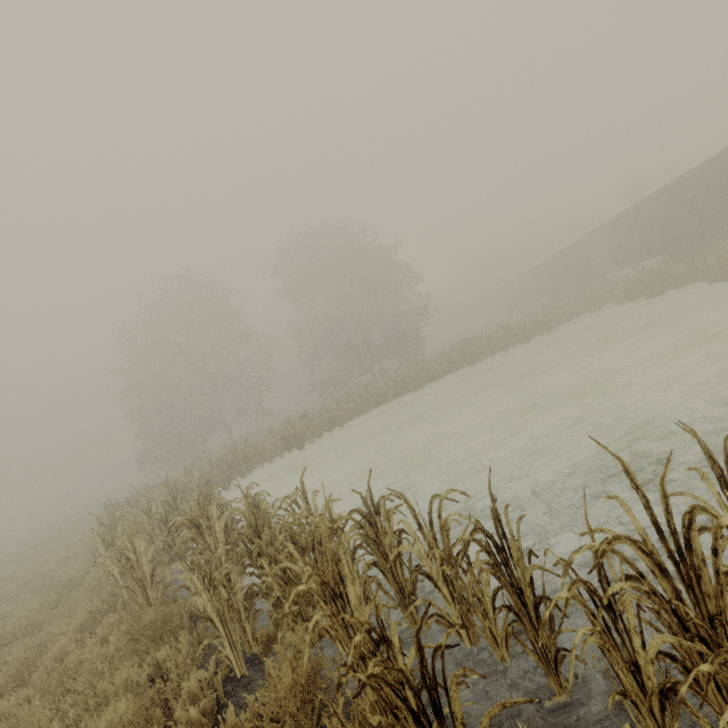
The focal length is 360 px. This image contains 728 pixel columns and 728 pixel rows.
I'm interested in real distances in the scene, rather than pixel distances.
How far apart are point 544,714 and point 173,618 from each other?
5.60 metres

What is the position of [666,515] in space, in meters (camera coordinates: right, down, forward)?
(1.64, 0.82, 1.98)

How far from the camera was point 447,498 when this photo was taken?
3.71m

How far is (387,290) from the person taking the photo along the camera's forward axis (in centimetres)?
3400

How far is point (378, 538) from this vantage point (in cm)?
417

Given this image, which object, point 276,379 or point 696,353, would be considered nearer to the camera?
point 696,353

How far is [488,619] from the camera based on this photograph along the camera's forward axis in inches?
130

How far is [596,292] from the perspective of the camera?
981 inches

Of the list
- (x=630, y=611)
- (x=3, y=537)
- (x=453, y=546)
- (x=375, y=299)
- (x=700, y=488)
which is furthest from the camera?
(x=3, y=537)

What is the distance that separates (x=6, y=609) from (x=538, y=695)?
48.3 feet

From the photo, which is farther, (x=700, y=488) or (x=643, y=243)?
(x=643, y=243)

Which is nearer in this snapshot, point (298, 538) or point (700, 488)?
point (298, 538)

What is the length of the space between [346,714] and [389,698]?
1273 mm

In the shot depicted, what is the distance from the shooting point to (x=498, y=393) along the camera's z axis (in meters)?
15.8

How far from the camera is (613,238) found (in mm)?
26953

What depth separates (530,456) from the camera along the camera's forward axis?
775 cm

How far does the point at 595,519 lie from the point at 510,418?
6676 mm

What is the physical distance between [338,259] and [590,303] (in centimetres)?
2229

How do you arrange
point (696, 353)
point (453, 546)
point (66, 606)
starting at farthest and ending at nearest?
1. point (696, 353)
2. point (66, 606)
3. point (453, 546)

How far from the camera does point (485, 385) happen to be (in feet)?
61.6

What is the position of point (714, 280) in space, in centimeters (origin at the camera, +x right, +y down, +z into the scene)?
(1577, -376, 1636)
